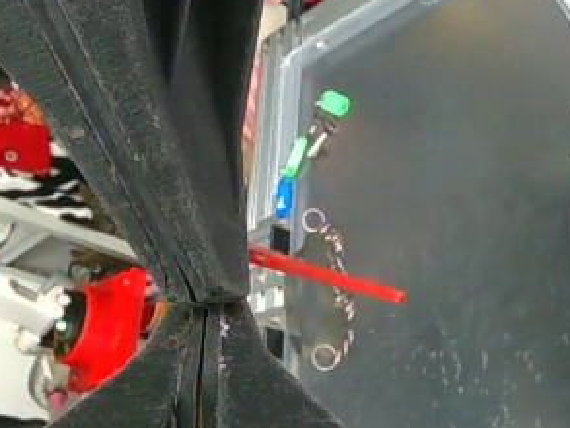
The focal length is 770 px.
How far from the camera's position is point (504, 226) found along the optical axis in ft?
2.10

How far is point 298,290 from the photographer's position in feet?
2.66

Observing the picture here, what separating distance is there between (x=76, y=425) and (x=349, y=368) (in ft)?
2.16

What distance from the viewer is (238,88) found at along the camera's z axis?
136 millimetres

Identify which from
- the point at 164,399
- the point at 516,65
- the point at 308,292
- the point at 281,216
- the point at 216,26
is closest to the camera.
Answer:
the point at 164,399

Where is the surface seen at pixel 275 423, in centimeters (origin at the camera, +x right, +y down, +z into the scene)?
(-0.1, 2.2, 8.2)

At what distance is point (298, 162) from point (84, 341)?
0.37 metres

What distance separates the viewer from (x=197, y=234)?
0.12 m

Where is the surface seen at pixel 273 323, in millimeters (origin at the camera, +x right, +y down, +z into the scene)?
(-13, 117, 819)

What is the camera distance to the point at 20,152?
188.4 centimetres

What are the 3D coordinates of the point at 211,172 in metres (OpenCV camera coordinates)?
(-0.012, -0.007, 0.124)

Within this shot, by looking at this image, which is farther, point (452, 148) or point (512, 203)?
point (452, 148)

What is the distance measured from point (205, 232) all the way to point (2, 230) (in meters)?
2.08

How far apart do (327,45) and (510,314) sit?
43.9cm

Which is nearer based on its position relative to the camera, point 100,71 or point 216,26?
point 100,71

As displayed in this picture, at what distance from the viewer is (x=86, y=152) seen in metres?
0.11

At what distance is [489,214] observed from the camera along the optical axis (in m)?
0.66

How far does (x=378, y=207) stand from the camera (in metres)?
0.76

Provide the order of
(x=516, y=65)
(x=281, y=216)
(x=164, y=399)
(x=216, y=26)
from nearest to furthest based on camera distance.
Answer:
(x=164, y=399), (x=216, y=26), (x=516, y=65), (x=281, y=216)

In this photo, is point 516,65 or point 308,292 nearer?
point 516,65

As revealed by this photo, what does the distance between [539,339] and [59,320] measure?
0.62 meters

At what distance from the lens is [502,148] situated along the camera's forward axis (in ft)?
2.19

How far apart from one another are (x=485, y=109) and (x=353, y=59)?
222 mm
